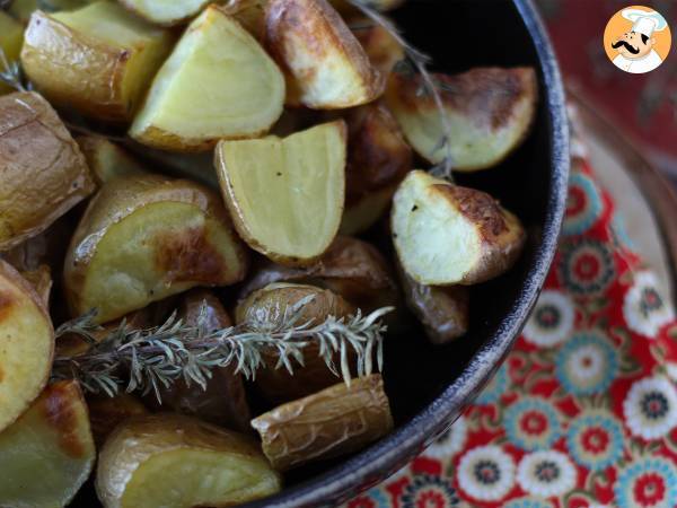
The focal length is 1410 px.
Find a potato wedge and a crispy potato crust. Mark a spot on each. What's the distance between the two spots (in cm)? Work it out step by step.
Potato wedge: at (150, 245), depth ≈ 37.5 cm
Crispy potato crust: at (325, 423), depth ≈ 36.1 cm
Gap across the image ≈ 6.5 cm
Depth gap = 37.5 − 36.1 = 1.4 cm
Total distance = √(gap across the image² + depth gap²) = √(6.5² + 1.4²) = 6.6 cm
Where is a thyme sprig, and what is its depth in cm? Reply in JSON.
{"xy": [214, 350], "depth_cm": 36.5}
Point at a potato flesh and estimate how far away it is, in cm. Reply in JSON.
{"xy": [211, 88], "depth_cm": 38.5}
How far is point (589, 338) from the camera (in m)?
0.469
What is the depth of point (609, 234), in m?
0.479
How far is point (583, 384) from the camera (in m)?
0.462
